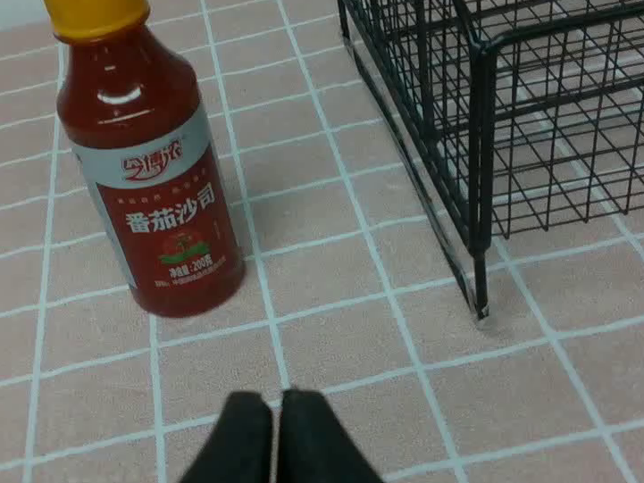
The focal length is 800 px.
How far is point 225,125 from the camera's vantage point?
1.407ft

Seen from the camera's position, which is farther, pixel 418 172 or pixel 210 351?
pixel 418 172

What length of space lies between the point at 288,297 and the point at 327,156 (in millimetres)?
95

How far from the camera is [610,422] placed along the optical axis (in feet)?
0.89

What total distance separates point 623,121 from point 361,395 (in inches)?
7.53

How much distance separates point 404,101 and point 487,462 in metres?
0.18

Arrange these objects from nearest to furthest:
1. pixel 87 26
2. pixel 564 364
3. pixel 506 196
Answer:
pixel 87 26, pixel 564 364, pixel 506 196

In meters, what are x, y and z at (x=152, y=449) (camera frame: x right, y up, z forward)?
(-0.060, -0.074, 0.282)

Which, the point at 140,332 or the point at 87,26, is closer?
the point at 87,26

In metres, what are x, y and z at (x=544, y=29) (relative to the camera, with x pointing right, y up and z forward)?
(0.058, 0.056, 0.220)

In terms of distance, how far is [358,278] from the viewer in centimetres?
33.3

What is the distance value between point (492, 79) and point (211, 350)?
0.15 m

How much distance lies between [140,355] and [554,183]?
0.618ft

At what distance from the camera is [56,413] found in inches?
11.75

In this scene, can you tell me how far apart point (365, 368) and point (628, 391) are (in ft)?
0.29

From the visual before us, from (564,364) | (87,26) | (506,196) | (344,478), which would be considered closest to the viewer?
(344,478)

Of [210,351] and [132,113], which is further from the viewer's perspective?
[210,351]

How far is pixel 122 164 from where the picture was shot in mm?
270

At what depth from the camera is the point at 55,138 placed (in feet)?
1.45

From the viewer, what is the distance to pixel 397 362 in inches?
11.75

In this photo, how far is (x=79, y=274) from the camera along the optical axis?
13.98 inches

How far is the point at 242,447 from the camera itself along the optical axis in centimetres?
9.5

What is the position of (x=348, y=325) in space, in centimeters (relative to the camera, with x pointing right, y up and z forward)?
(1.0, -3.3, 31.4)
